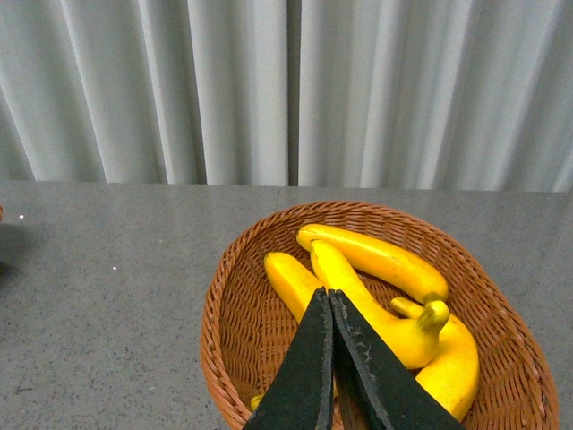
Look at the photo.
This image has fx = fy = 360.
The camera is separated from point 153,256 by 46.1 cm.
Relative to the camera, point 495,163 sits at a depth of 64.0 cm.
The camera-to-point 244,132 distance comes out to 64.7 cm.
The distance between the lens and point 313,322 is 8.1 cm.
